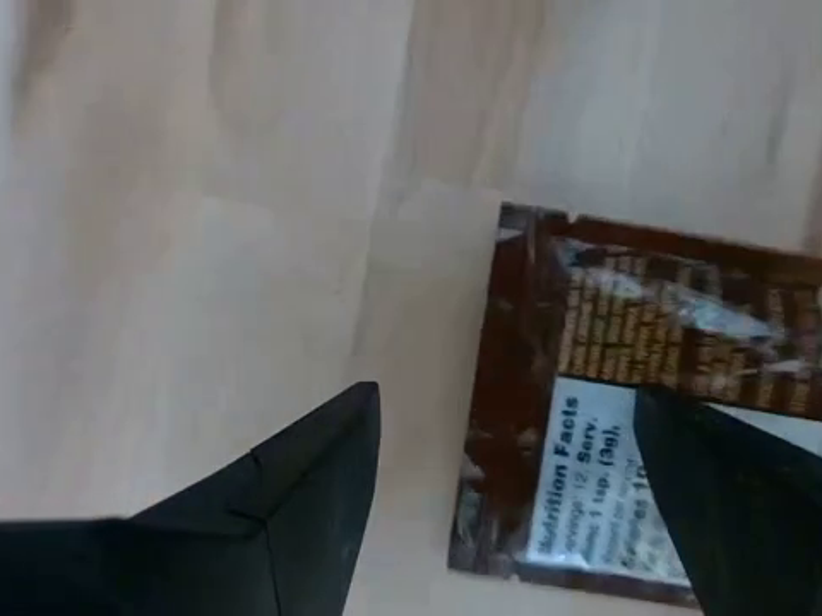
- Estimate the left/right move needed to align the gripper with the dark reddish printed card.
a: 2 inches to the right
b: 2 inches to the left
- a
